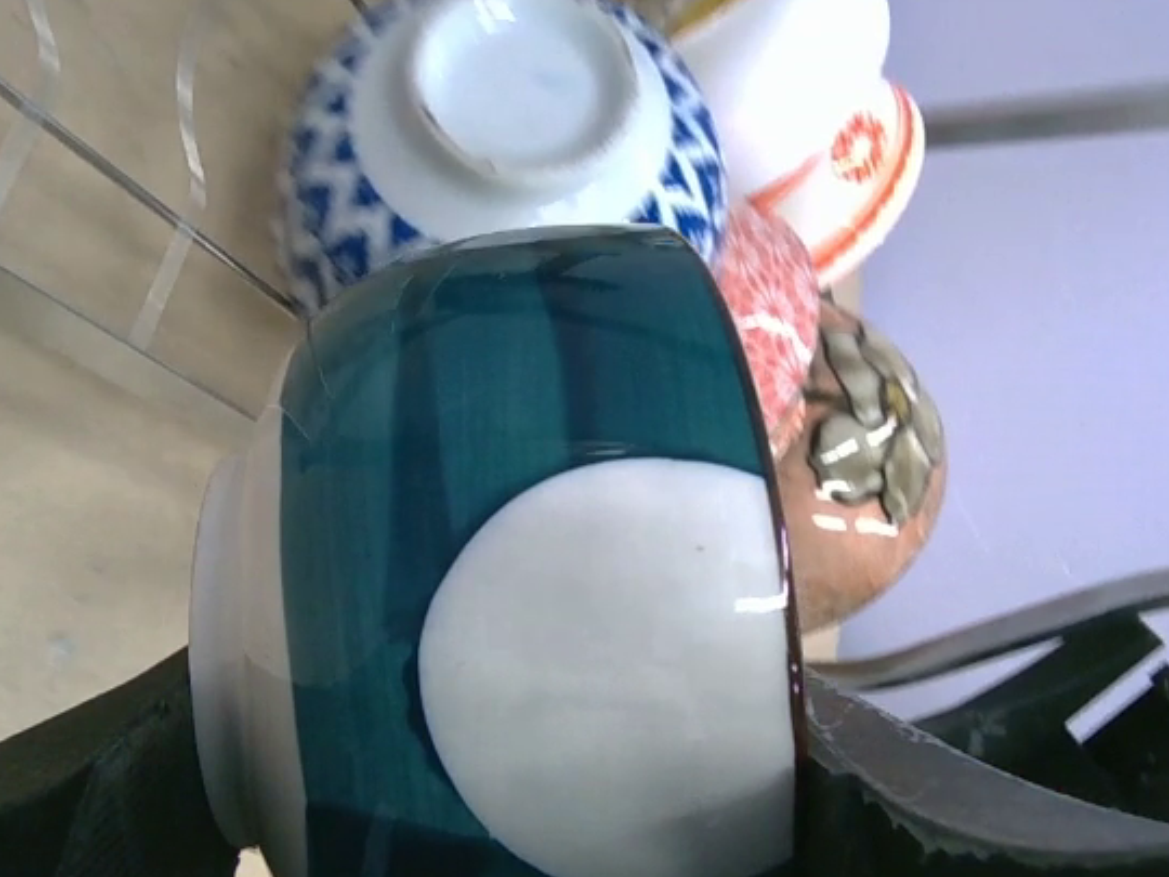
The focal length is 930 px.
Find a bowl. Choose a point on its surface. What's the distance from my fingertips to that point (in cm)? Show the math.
Where the fingertips would meet: at (491, 619), depth ≈ 14.8 cm
Bowl: at (503, 115), depth ≈ 18.9 cm
Ahead = object depth - fingertip depth = 18.9 - 14.8 = 4.1 cm
Right of the fingertips ≈ 0.0 cm
Down from the fingertips ≈ -9.5 cm
Total distance = √(ahead² + right² + down²) = √(4.1² + 0.0² + (-9.5)²) = 10.3 cm
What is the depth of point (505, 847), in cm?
8.2
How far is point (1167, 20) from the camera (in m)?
0.687
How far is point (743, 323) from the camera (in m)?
0.242
